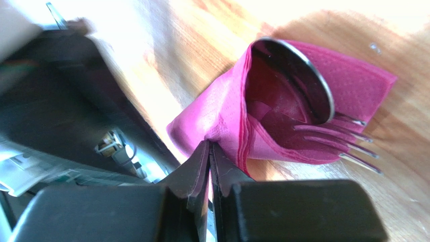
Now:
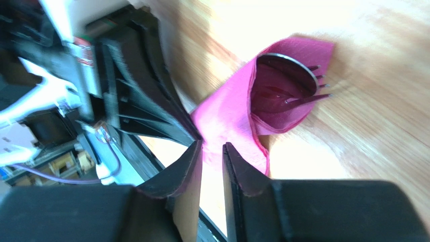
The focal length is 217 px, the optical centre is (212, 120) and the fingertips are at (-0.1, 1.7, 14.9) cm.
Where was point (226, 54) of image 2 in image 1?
[227, 8]
